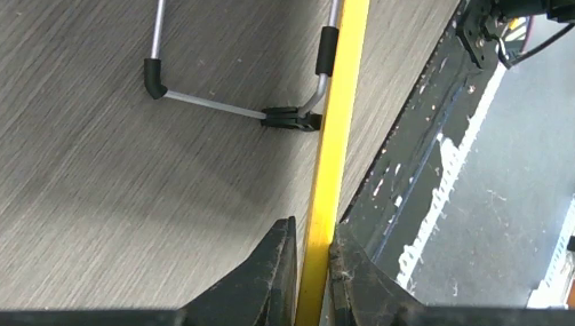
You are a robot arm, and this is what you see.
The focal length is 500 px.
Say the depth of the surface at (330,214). 4.8 inches.
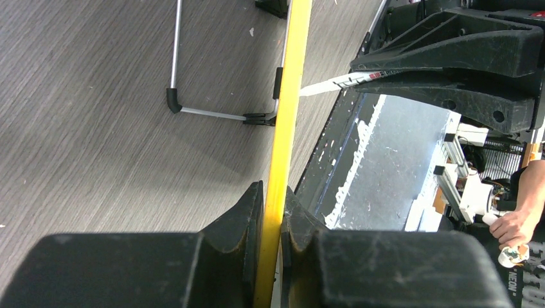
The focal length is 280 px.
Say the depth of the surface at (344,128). 19.5 inches.
